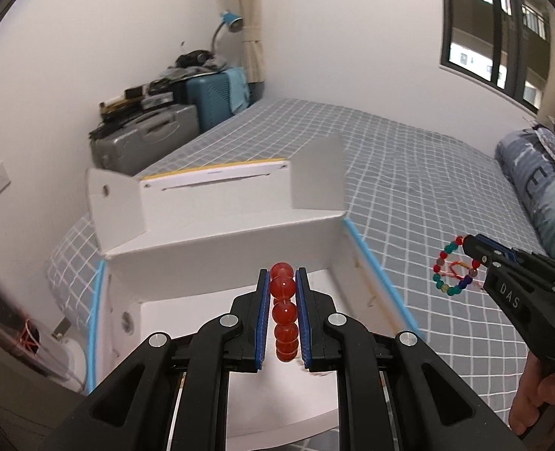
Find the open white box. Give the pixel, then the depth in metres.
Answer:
(223,246), 0.280 metres

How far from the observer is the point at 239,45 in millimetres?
980

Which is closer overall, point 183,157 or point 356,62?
point 183,157

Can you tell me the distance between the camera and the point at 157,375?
4.7 cm

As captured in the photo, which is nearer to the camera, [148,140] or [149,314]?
[149,314]

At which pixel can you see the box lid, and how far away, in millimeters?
(223, 186), 479 millimeters

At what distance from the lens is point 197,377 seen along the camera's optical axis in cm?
4.8

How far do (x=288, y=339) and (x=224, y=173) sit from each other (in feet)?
1.377

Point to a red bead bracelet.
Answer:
[284, 312]

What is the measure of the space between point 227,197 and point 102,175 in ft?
0.883

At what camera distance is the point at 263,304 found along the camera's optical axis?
8.8 cm

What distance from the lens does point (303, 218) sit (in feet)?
0.967

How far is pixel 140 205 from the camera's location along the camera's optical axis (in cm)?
42.8

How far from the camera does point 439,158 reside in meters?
0.787

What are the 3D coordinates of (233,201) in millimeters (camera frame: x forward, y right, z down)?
(487, -93, -51)

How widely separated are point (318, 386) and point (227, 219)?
36.4cm

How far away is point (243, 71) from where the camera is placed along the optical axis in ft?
3.331

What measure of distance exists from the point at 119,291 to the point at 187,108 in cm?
83.1

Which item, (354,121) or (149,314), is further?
(354,121)

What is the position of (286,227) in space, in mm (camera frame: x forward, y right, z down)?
(289, 11, 3)
